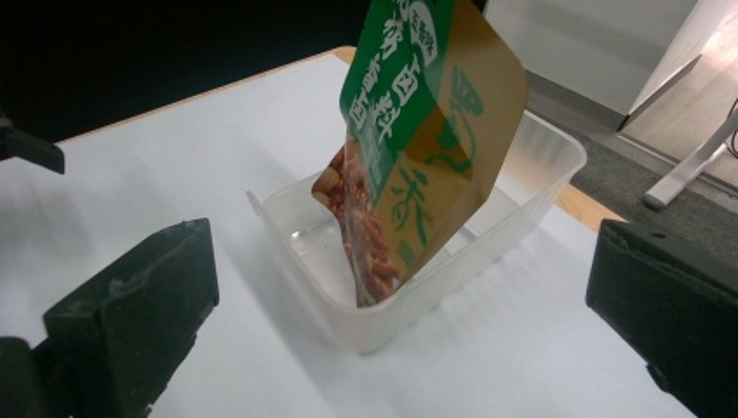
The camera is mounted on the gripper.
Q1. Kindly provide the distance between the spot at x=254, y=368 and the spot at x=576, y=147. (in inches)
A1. 11 in

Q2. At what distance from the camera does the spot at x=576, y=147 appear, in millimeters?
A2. 292 mm

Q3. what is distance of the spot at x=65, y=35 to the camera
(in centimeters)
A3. 97 cm

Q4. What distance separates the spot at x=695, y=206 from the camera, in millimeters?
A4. 1278 mm

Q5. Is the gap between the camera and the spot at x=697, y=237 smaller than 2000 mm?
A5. yes

